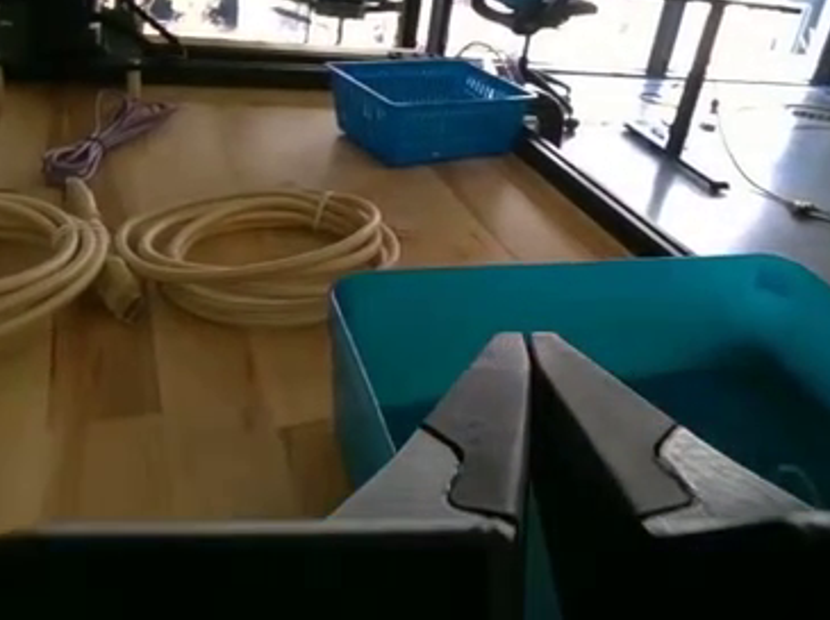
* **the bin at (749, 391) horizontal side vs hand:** Right
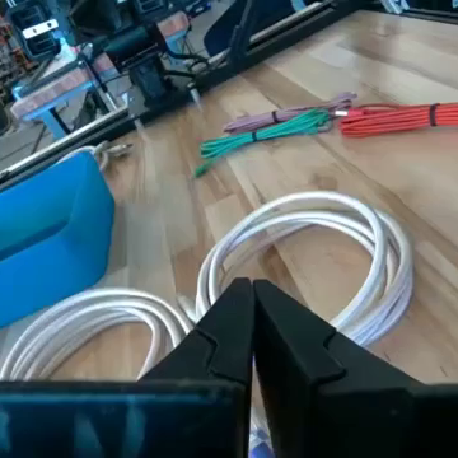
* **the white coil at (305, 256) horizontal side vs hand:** Right
